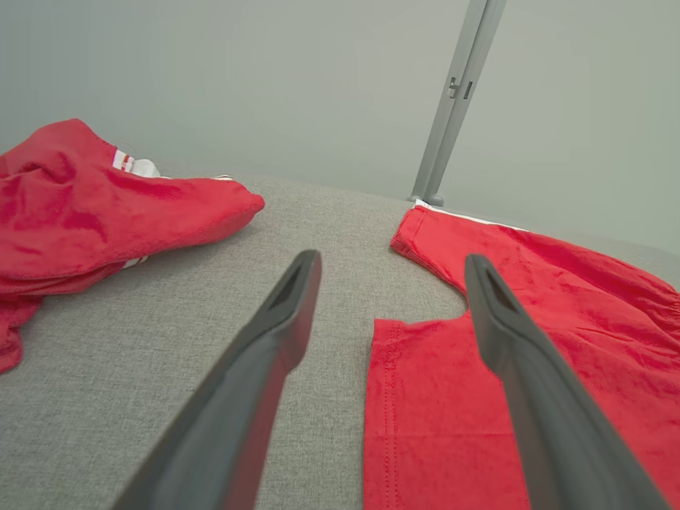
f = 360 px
(1) Tell me the distance between the camera and the spot at pixel 647,114.
Solution: ~69.0 cm.
(2) Quick one: the shorts located at 636,369 nearer the lens than the spot at pixel 476,148?
Solution: Yes.
(3) Can you see whether the spot at pixel 394,45 or the spot at pixel 11,363 is farther from the camera?
Solution: The spot at pixel 394,45.
(4) Is the spot at pixel 430,382 less than 50 cm out from the lens?
Solution: Yes.
